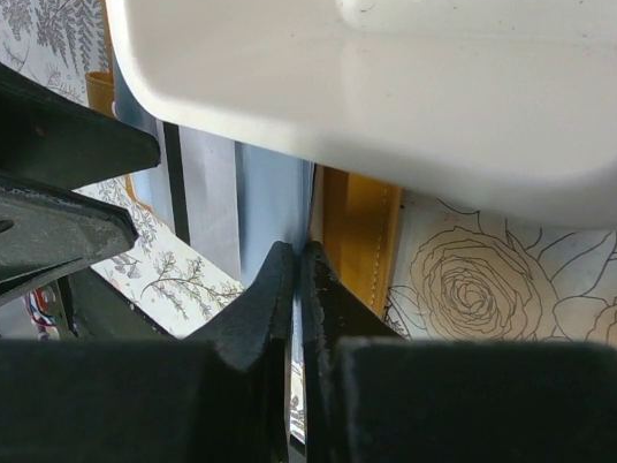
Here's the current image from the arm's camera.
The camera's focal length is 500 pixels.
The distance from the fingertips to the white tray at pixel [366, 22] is 7cm.
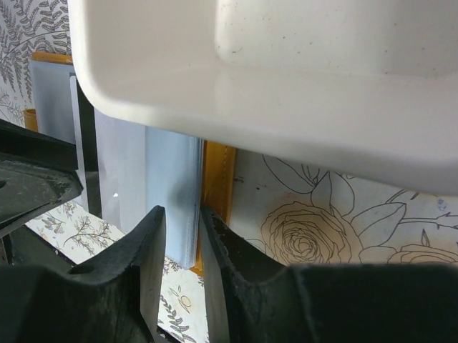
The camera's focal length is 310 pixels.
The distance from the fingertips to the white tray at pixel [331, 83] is 9cm.
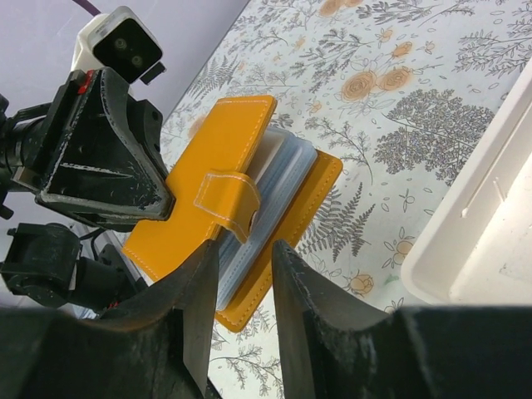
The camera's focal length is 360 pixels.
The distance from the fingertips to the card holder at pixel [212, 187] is 4cm.
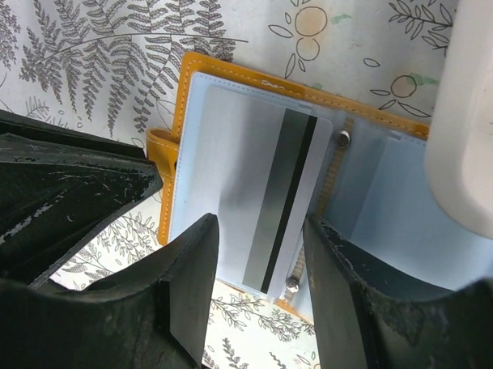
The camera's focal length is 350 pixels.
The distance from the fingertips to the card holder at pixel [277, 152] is 3cm.
